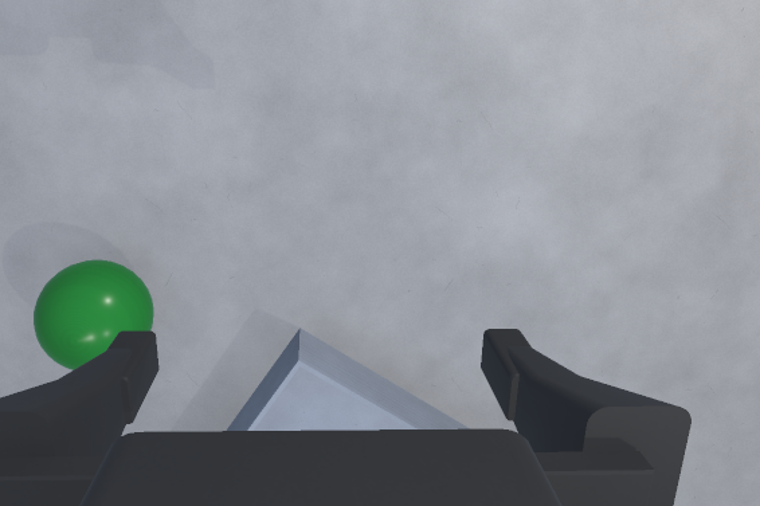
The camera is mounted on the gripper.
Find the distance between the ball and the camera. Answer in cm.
~27.2 cm
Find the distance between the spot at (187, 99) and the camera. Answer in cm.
~29.8 cm
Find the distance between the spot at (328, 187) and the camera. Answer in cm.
~31.3 cm
